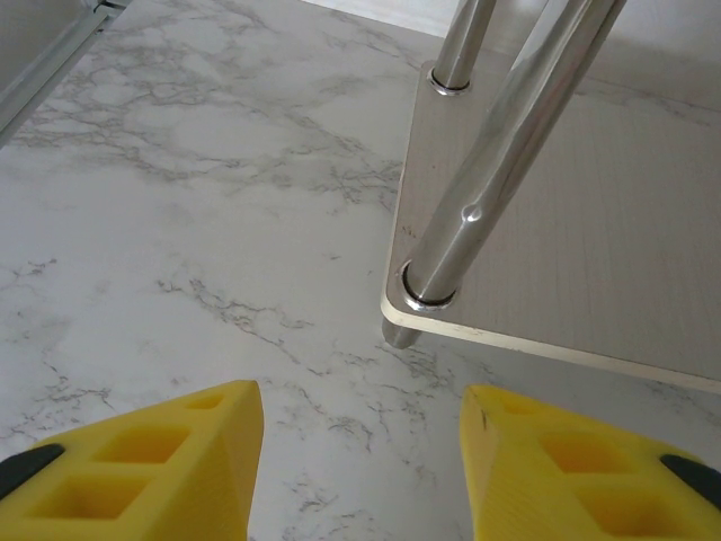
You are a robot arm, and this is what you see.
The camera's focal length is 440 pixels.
(1) how far is pixel <429, 464> from pixel <198, 96> in real life
A) 218 millimeters
B) 460 millimeters
C) 316 millimeters
Solution: C
(2) Depth-wise, which is further back, pixel <122, 231> or pixel <277, 96>?
A) pixel <277, 96>
B) pixel <122, 231>
Solution: A
(3) Pixel <581, 328> and pixel <678, 238>: distance?
A) 198 millimeters
B) 100 millimeters
Solution: B
(4) Find the depth of pixel <429, 464>.
A) 145 millimeters
B) 240 millimeters
Solution: B
(5) Which is farther away in this picture, pixel <581, 328> or pixel <678, 238>?
A) pixel <581, 328>
B) pixel <678, 238>
Solution: B
(6) Where along the depth axis is pixel <198, 96>, counting from the camera?
A) 351 millimeters
B) 1472 millimeters
C) 3014 millimeters
D) 718 millimeters
Solution: A
